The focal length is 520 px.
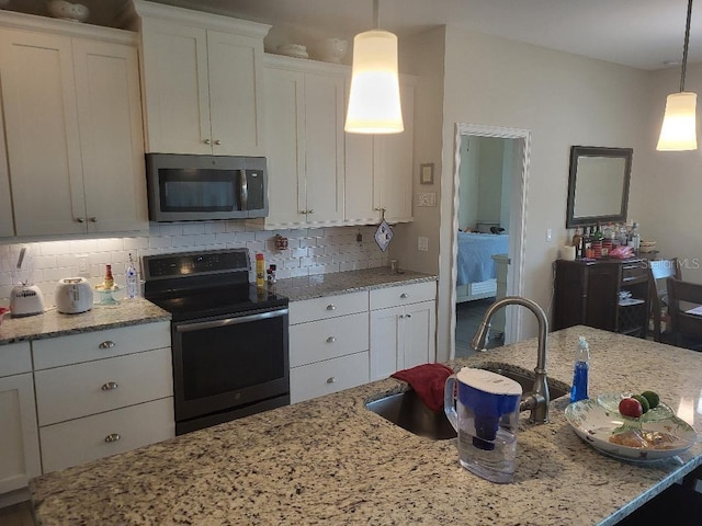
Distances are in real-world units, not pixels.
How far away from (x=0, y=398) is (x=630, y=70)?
5.80 metres

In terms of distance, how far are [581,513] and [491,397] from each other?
31 cm

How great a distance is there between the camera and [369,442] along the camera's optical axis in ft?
4.78

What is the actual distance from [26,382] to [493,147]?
6.92 metres

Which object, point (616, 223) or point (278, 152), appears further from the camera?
point (616, 223)

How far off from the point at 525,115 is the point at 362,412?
11.4 feet

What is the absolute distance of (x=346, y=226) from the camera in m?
4.04

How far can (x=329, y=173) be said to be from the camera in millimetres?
3682

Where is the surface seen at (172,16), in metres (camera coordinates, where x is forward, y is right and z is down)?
(2.86, -0.99, -1.37)

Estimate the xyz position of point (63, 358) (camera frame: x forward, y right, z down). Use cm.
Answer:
(248, -138, 46)

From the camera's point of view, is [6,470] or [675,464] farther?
[6,470]

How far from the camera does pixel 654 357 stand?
2170 millimetres

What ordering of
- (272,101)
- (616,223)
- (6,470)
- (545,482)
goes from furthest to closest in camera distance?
(616,223) → (272,101) → (6,470) → (545,482)

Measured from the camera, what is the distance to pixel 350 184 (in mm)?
3791

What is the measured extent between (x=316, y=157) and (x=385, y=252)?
1123mm

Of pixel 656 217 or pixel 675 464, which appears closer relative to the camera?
pixel 675 464

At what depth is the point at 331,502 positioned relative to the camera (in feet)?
3.87

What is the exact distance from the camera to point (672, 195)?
17.3 feet

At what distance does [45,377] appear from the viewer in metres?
2.45

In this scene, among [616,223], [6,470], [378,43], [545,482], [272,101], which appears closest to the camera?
[545,482]

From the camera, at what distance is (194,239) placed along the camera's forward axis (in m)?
3.45

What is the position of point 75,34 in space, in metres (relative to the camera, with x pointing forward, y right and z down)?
(2.69, -1.44, -1.19)

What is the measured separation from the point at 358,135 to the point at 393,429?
8.74ft
